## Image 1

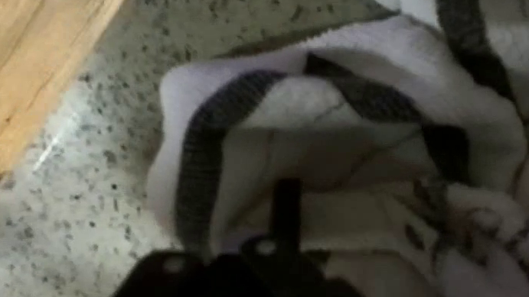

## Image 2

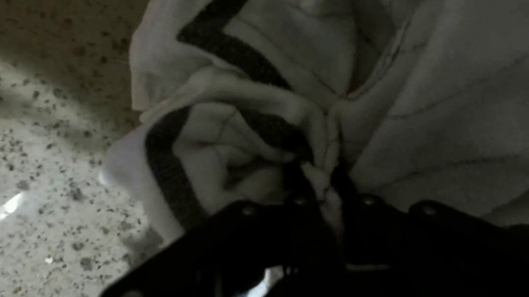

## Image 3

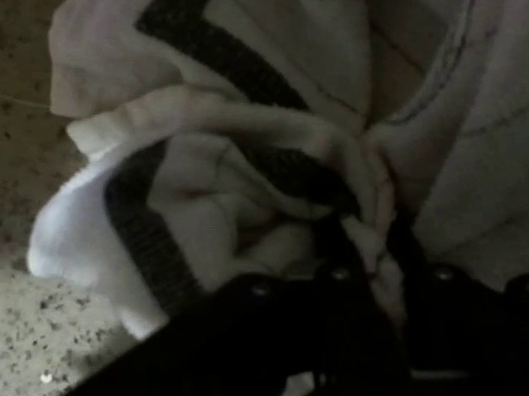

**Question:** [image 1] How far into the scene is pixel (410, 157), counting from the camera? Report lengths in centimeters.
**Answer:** 14.6 cm

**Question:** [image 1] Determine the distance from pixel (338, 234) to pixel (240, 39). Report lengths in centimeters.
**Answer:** 7.8 cm

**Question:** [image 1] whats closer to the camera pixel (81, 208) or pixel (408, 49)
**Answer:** pixel (408, 49)

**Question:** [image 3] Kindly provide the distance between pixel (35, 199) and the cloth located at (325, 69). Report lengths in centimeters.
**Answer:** 11.3 cm

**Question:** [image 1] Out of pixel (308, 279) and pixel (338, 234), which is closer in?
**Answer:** pixel (308, 279)

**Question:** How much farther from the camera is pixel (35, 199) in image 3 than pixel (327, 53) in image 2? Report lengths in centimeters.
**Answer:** 5.0 cm

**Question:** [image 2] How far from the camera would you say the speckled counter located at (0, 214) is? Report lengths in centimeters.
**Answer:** 20.4 cm

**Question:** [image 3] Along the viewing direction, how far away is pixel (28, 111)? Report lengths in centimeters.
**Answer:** 18.5 cm

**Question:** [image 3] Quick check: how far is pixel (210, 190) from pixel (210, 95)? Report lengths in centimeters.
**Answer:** 2.6 cm

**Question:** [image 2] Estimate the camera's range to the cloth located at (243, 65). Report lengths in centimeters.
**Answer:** 14.1 cm

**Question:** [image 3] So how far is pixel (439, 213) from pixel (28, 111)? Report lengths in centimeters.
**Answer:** 13.6 cm

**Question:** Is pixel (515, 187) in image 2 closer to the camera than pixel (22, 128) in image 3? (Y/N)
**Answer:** Y

